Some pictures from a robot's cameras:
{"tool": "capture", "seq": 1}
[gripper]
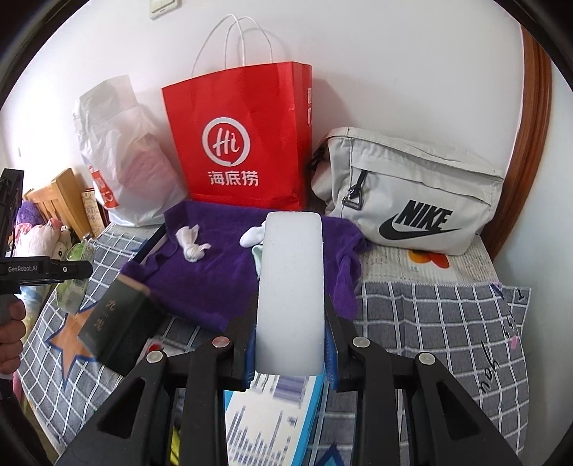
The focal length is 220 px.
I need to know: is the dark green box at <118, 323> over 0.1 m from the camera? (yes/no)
Yes.
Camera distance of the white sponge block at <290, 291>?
~0.101 m.
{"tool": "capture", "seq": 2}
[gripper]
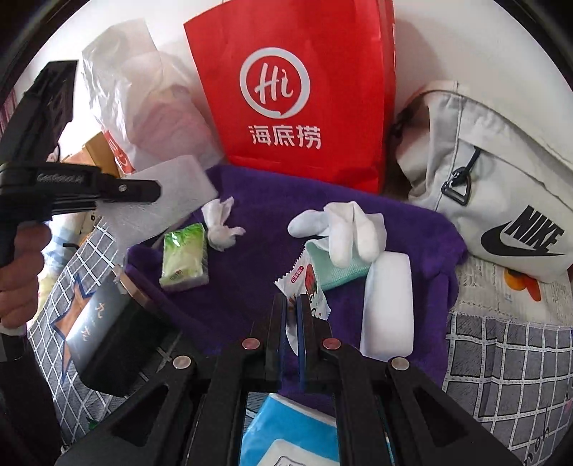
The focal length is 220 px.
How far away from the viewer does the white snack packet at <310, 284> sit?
~0.138 m.
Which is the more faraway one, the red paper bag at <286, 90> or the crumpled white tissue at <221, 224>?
The crumpled white tissue.
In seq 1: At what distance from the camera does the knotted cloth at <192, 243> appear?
~0.342 m.
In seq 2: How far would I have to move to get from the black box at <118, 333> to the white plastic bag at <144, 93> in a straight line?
~0.300 m.
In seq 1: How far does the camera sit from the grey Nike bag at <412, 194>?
~0.283 m.
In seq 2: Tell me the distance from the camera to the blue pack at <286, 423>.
~0.093 m.
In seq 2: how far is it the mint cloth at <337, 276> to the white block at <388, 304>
~0.066 m.
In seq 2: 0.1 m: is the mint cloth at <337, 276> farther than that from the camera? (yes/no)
Yes.
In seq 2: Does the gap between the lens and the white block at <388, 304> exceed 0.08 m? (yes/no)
Yes.
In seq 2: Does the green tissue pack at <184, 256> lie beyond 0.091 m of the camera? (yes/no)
Yes.
